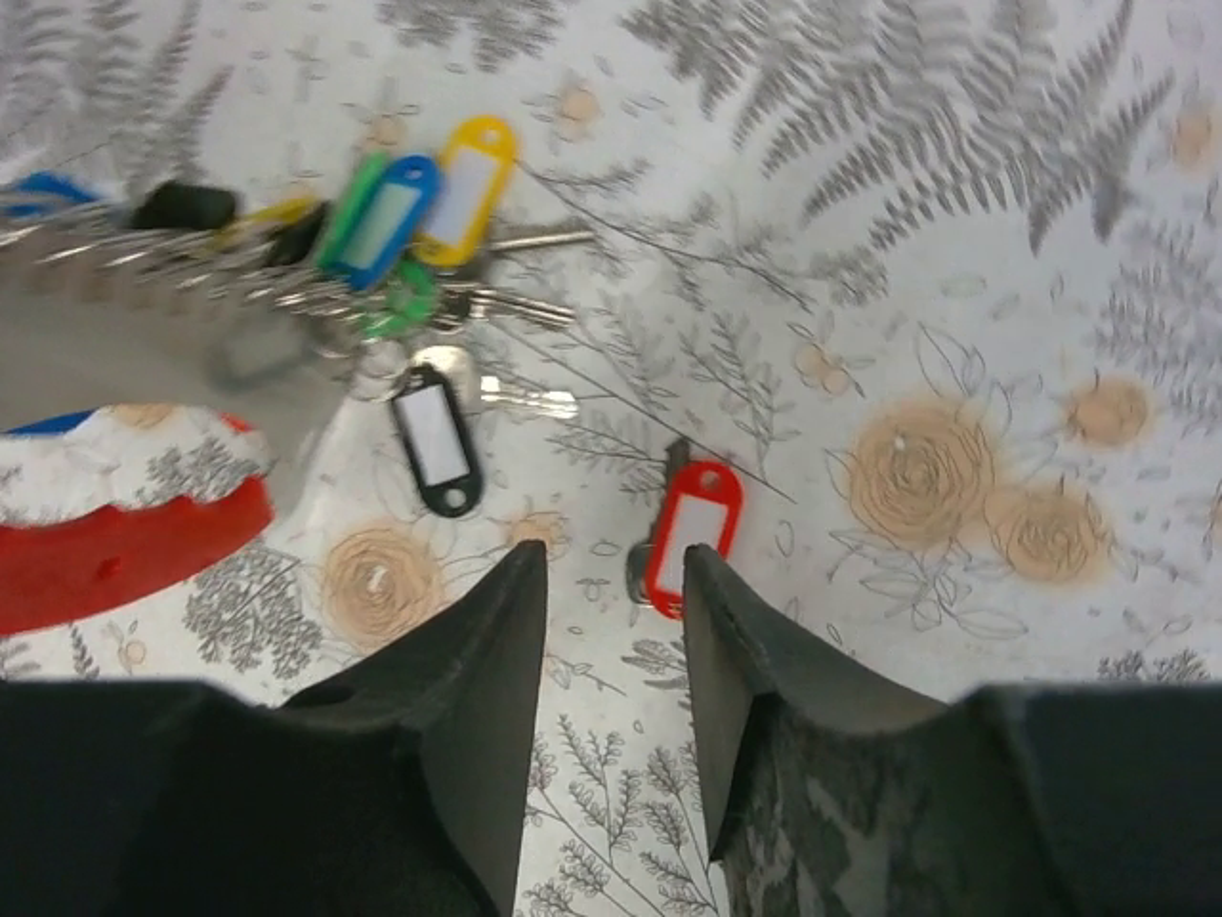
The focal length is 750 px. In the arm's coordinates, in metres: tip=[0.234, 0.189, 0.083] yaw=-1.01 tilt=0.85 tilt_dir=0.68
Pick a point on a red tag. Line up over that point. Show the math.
Red tag: pixel (701, 507)
Going straight down, the gripper lands at: (653, 519)
Offset right in the image ≈ 0.014 m
Offset up in the image ≈ 0.004 m
Image right, in the arm's axes = (cos(yaw), sin(yaw)) = (cos(-1.01), sin(-1.01)) = (0.532, -0.847)
Image up, in the arm's axes = (-sin(yaw), cos(yaw)) = (0.847, 0.532)
Move = offset right * image right + offset up * image up = 0.014 * (0.532, -0.847) + 0.004 * (0.847, 0.532) = (0.011, -0.010) m
Target = tip + move = (0.234, 0.189) + (0.011, -0.010) = (0.245, 0.179) m
Length of the move = sqrt(0.011^2 + (-0.010)^2) = 0.015 m
Lined up to begin with (within 0.02 m)? 0.015 < 0.02, so yes
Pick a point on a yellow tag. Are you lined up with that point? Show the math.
Yellow tag: pixel (482, 151)
Going straight down, the gripper lands at: (653, 519)
Offset right in the image ≈ -0.054 m
Offset up in the image ≈ 0.113 m
Image right, in the arm's axes = (cos(yaw), sin(yaw)) = (cos(-1.01), sin(-1.01)) = (0.532, -0.847)
Image up, in the arm's axes = (-sin(yaw), cos(yaw)) = (0.847, 0.532)
Move = offset right * image right + offset up * image up = -0.054 * (0.532, -0.847) + 0.113 * (0.847, 0.532) = (0.067, 0.106) m
Target = tip + move = (0.234, 0.189) + (0.067, 0.106) = (0.301, 0.295) m
Length of the move = sqrt(0.067^2 + 0.106^2) = 0.125 m
Lined up (within 0.02 m)? 0.125 >= 0.02, so no
